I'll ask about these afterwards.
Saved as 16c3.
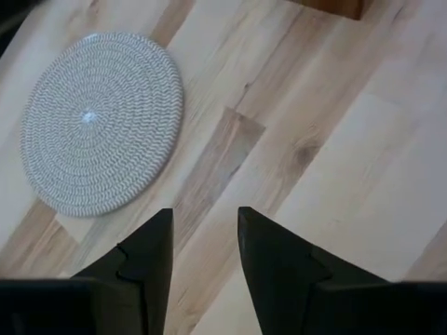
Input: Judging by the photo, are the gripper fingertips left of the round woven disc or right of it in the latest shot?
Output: right
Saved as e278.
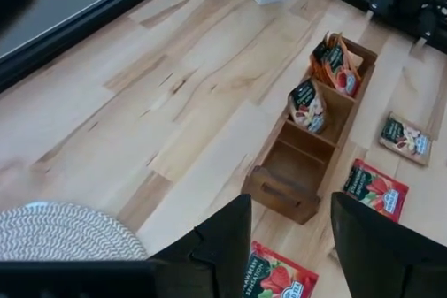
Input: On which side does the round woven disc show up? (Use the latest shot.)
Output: left
